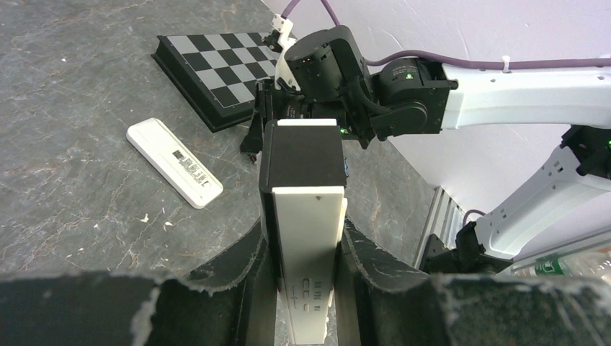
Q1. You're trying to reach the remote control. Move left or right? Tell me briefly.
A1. Left, that's it.

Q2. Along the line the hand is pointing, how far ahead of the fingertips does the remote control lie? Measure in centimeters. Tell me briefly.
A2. I'd say 17.0 centimetres.

